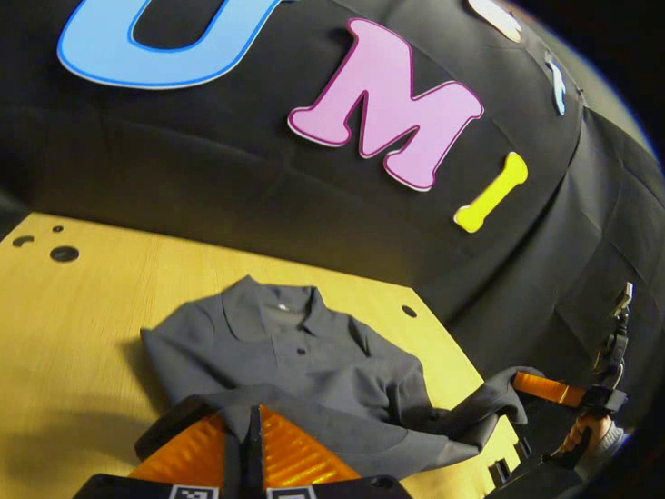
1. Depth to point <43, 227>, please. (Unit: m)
0.355m, roughly.
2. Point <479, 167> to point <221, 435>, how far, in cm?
The distance is about 72.5cm.
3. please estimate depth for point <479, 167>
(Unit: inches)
It's about 23.9in away.
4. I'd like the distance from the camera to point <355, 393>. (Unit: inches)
Estimated at 15.6in.
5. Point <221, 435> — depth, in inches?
Approximately 3.5in.
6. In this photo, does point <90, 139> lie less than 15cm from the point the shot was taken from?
no
